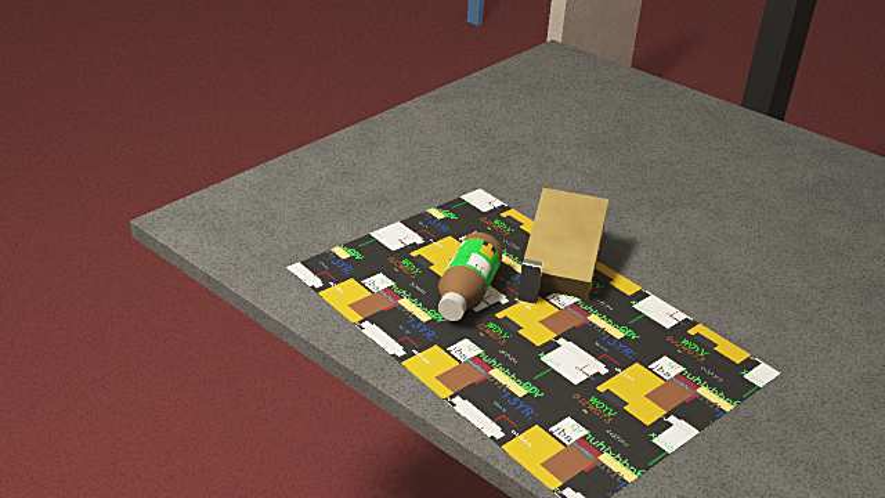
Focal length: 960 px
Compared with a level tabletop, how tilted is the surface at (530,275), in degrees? 90
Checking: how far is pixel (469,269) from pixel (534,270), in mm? 78
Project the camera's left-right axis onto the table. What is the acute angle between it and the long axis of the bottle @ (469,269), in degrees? 72
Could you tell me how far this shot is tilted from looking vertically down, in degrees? 56
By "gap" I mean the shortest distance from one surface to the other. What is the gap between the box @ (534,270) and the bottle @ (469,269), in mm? 33
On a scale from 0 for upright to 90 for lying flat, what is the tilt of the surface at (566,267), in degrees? 70
